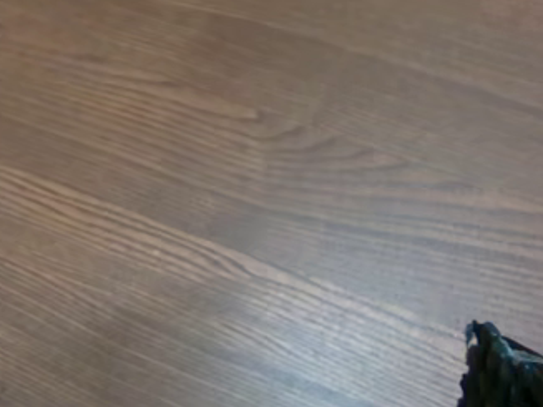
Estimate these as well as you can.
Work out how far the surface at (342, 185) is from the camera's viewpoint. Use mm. 450 millimeters
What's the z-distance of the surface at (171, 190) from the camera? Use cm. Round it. 43 centimeters
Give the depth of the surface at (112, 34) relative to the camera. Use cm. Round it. 47 centimeters
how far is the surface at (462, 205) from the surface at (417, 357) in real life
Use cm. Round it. 13 centimeters
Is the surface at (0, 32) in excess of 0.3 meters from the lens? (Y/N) Y
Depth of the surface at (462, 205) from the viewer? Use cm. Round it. 45 centimeters
